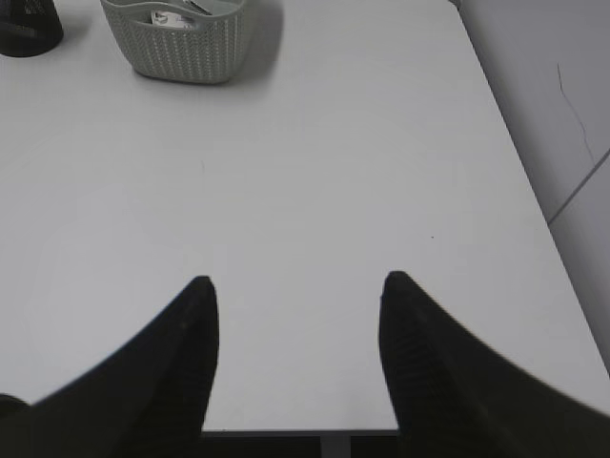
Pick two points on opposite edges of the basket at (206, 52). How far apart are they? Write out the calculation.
Real size ~ 13.3 cm
Edges: (117, 41), (249, 41)
Size in the image = 249 - 117 = 132 px
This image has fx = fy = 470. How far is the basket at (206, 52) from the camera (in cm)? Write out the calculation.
Depth = focal length * real size / size in the image = 470 * 13.3 / 132 = 47.4 cm
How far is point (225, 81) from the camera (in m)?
0.523
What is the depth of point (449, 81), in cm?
55.1
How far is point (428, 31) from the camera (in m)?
0.611
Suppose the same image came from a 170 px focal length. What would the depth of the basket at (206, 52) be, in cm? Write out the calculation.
Depth = focal length * real size / size in the image = 170 * 13.3 / 132 = 17.1 cm
